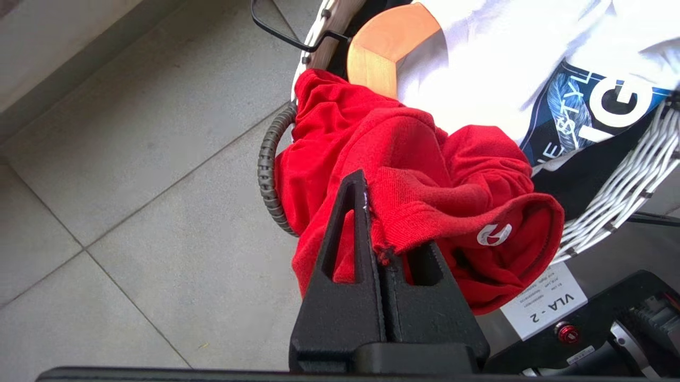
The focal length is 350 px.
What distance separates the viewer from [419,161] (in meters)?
0.192

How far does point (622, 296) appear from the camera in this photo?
0.446m

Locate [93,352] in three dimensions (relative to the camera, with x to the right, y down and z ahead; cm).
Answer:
(-53.5, 34.6, 75.2)

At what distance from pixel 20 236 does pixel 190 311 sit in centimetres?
35.8

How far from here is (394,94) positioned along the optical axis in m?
0.302

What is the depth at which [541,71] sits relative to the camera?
10.98 inches

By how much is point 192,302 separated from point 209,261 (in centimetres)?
10.2

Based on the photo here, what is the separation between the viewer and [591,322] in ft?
1.497

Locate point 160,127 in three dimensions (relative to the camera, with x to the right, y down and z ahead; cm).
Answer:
(-32.5, -12.3, 63.4)

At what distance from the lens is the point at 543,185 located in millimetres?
344

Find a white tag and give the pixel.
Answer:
(544, 307)

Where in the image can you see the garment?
[425,185]

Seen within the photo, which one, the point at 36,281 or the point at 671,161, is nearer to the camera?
the point at 671,161

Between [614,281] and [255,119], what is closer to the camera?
[614,281]

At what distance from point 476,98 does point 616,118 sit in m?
0.119

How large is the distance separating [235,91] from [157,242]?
338mm

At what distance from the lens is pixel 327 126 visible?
0.288m

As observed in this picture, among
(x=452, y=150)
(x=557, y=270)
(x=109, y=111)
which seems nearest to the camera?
(x=452, y=150)

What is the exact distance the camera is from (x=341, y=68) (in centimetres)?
33.0
